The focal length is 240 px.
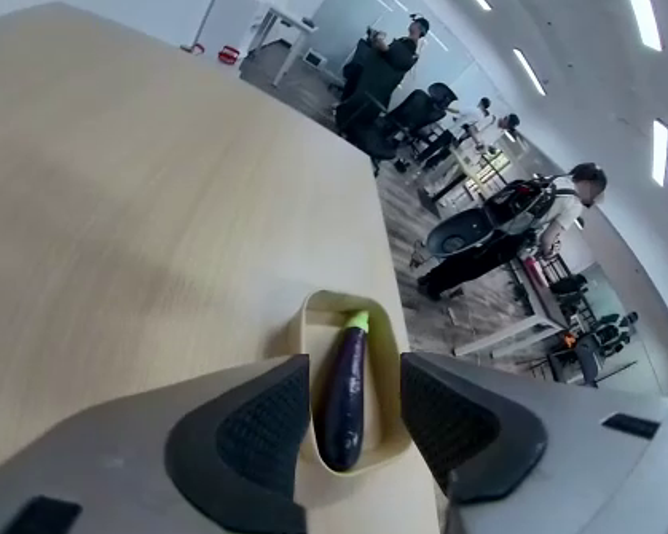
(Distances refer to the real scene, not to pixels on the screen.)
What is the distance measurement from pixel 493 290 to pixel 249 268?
3.249 metres

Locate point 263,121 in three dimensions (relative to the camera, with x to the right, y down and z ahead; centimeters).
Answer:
(-13.6, -26.9, 39.8)

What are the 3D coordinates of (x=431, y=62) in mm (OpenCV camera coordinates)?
(1732, -3692, 3250)

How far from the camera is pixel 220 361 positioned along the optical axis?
0.191m

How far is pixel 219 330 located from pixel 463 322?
6.859ft

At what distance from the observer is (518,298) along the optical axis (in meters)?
3.296

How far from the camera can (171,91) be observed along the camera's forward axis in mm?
291

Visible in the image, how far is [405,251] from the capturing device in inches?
74.52

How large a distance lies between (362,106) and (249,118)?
53.38 inches

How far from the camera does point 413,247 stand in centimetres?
201.0

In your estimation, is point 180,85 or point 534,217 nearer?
point 180,85

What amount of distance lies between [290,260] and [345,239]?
11.4 cm

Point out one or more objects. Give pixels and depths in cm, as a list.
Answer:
- small yellow oval dish (318, 308): 27.2 cm
- dark purple eggplant (345, 394): 21.3 cm

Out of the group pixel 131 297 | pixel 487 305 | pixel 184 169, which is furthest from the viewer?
pixel 487 305

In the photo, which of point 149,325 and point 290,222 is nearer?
point 149,325

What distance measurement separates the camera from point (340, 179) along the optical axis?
457mm

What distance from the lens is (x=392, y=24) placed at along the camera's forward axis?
8.864ft

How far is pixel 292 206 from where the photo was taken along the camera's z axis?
33.5cm
